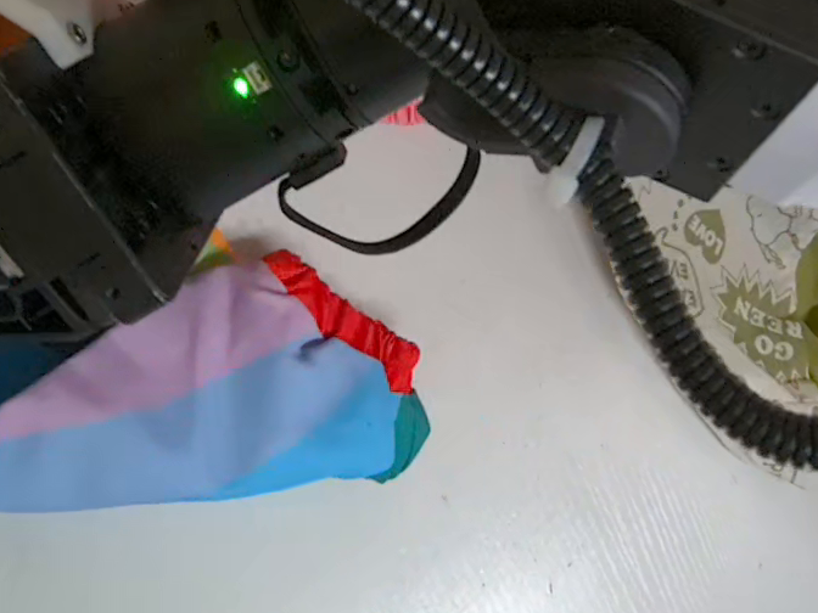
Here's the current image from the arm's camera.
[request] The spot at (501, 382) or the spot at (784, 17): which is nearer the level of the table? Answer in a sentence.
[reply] It's the spot at (501, 382).
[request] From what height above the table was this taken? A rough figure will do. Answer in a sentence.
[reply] It's 32 cm up.
